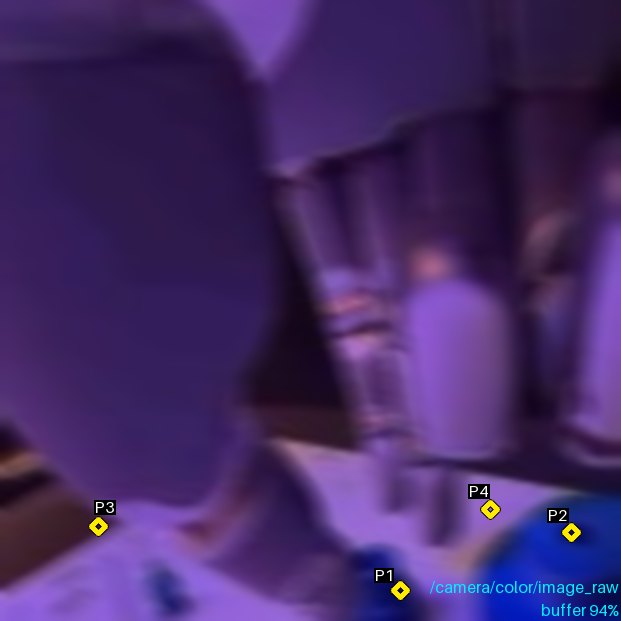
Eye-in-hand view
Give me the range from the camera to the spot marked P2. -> 3.9in
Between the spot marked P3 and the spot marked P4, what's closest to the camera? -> The spot marked P4
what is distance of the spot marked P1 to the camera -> 4.5in
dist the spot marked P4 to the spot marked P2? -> 2.5in
